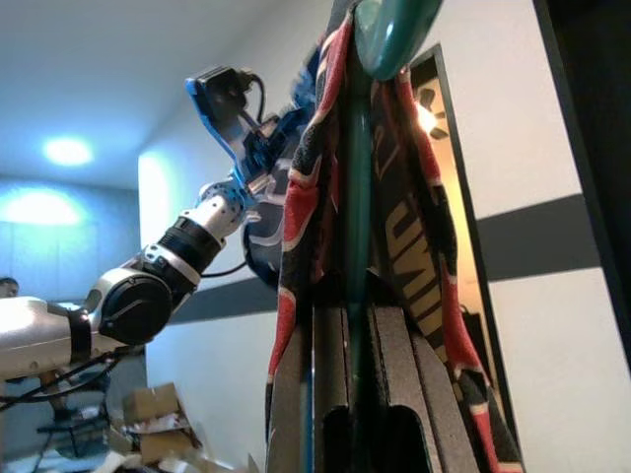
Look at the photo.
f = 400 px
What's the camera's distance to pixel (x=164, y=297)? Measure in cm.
About 41.6 centimeters.
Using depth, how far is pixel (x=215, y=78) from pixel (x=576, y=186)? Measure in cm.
About 103.3 centimeters.
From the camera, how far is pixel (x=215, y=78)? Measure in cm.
About 40.3 centimeters.
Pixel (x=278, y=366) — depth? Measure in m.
About 0.071 meters.
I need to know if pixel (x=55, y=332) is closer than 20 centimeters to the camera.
No.
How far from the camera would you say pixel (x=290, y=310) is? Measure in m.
About 0.090 meters.
